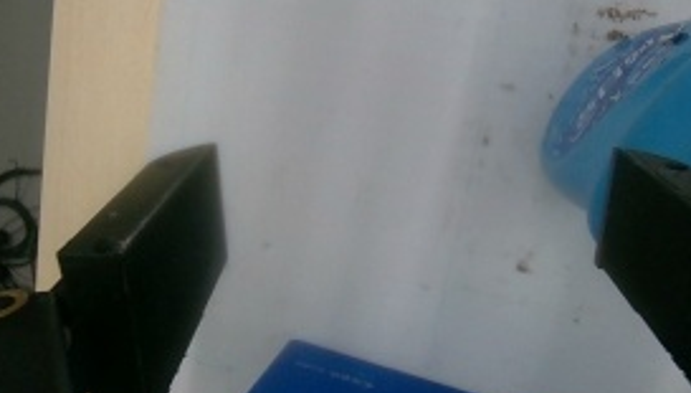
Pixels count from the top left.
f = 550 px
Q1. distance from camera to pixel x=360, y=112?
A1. 319 millimetres.

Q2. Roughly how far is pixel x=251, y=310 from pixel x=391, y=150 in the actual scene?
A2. 140 millimetres.

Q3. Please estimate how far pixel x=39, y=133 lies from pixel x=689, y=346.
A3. 1304 millimetres.

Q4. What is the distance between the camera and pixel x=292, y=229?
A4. 344 millimetres.

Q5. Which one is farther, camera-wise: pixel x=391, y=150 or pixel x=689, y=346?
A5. Pixel x=391, y=150.

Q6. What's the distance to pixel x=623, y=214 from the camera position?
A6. 95 millimetres.

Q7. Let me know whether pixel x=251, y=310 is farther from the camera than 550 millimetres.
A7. No.

